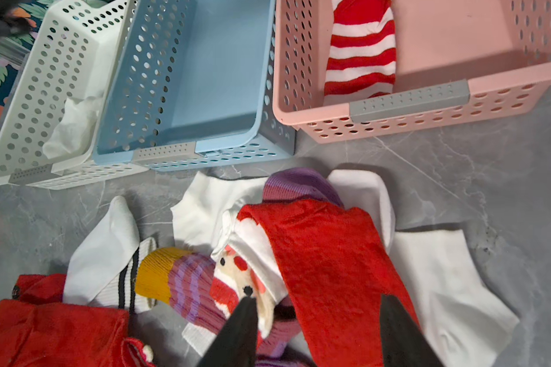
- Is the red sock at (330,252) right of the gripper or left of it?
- right
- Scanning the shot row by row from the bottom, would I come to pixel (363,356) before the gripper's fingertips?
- yes
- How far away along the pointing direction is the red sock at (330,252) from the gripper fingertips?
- approx. 4.2 in
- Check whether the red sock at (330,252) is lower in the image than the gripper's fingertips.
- no
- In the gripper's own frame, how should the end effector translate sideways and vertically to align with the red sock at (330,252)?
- right by 0.6 in, down by 3.4 in
